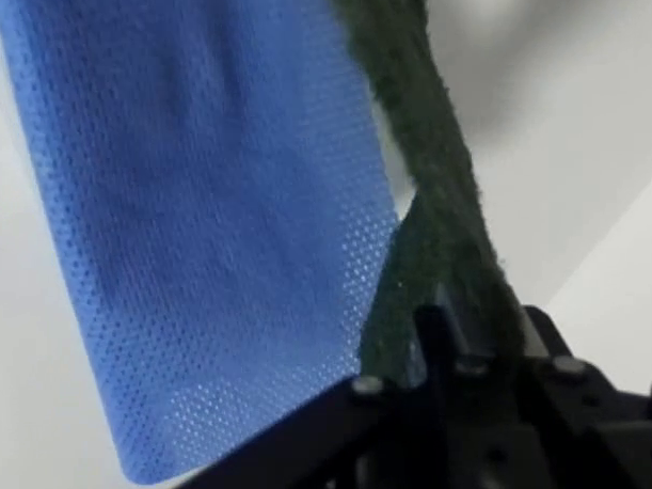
The distance between the camera and the spot at pixel [494, 0] comes out to 14 inches.
The direct distance between the spot at pixel [528, 8] and the spot at pixel [494, 0] works out to 1 inch.
The distance between the lens and the spot at pixel [34, 409] is 16 inches.
From where the picture was taken, the spot at pixel [610, 38] is about 17 inches away.
Between the spot at pixel [528, 8] and the spot at pixel [508, 452], the more distant from the lens is the spot at pixel [528, 8].
The depth of the spot at pixel [536, 111] is 18 inches.
